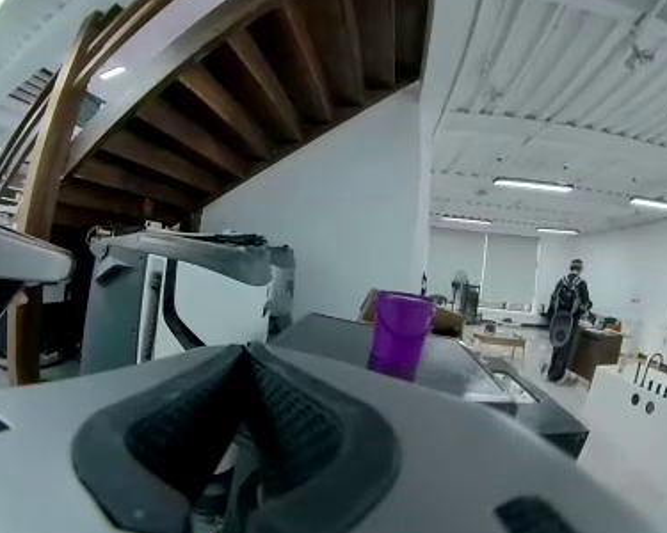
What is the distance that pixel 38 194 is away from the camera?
0.790 meters

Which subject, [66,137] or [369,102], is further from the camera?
[369,102]

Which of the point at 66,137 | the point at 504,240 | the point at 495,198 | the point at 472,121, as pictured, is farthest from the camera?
the point at 504,240

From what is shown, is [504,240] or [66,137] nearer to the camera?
[66,137]

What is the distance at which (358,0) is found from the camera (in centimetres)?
102.3

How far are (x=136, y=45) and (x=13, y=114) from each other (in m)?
3.125

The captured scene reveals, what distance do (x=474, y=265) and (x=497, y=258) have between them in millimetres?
556

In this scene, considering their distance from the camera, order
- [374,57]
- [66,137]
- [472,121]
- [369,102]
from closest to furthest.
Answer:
[66,137]
[374,57]
[369,102]
[472,121]

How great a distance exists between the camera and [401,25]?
52.91 inches

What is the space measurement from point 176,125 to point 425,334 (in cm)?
151.5

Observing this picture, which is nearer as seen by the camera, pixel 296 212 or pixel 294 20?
pixel 294 20

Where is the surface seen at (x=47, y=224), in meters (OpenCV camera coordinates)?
(-1.458, -0.149, 0.874)

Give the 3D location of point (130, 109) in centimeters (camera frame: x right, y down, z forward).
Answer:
(-87.4, -68.8, 82.3)

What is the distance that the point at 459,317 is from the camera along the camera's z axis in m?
1.538

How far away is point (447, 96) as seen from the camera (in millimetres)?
1878

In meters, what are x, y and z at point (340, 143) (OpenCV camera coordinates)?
(0.089, -0.951, 1.982)

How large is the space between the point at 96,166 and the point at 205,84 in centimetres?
83.3

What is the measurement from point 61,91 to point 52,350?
5.695 feet

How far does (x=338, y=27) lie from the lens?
3.524 feet

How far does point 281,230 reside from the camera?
2076 mm

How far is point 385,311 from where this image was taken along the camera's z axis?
764 mm

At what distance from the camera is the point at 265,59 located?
1.154m

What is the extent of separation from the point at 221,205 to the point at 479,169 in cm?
378.0
